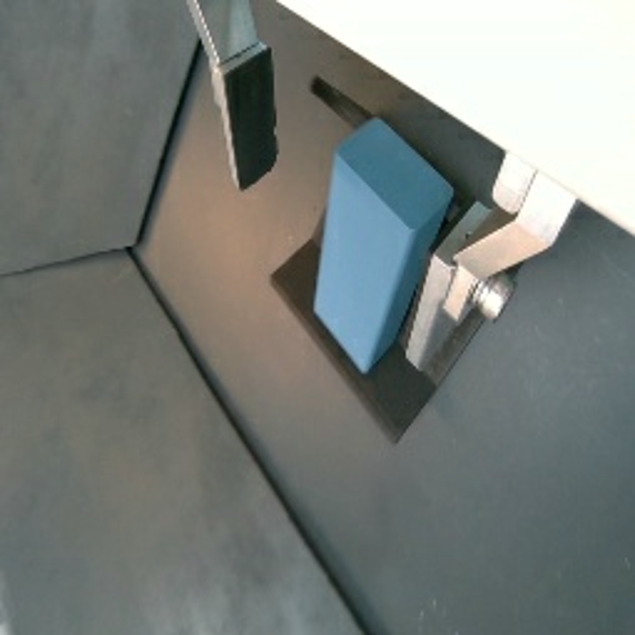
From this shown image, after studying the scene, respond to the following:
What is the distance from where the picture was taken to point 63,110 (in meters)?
0.34

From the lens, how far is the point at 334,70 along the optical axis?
27.4cm

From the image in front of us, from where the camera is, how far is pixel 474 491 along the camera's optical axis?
24.9 cm

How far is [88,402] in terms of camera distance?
1.165 ft

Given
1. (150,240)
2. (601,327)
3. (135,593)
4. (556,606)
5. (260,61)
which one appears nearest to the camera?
(260,61)

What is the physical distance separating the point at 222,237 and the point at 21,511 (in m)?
0.24

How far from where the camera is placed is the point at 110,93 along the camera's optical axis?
0.34m

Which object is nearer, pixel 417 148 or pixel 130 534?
pixel 417 148

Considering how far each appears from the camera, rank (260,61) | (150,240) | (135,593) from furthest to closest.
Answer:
(150,240)
(135,593)
(260,61)

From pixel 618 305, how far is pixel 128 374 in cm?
37.5

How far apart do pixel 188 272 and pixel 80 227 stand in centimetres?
12.4

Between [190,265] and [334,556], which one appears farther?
[190,265]

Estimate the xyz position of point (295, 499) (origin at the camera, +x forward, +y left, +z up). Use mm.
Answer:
(328, 19, -116)

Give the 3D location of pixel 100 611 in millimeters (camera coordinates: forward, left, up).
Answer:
(297, 169, -172)

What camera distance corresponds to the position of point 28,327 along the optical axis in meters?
0.38

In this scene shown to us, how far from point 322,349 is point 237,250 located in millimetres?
122

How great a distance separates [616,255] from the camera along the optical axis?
0.20 meters

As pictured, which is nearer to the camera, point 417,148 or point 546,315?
point 546,315

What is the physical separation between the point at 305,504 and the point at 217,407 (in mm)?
102

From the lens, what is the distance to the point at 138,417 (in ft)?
1.15

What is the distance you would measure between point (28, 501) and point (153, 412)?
114mm

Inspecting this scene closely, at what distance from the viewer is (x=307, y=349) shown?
0.31 meters

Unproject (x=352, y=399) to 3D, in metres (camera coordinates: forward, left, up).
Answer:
(0.290, -0.026, -0.046)
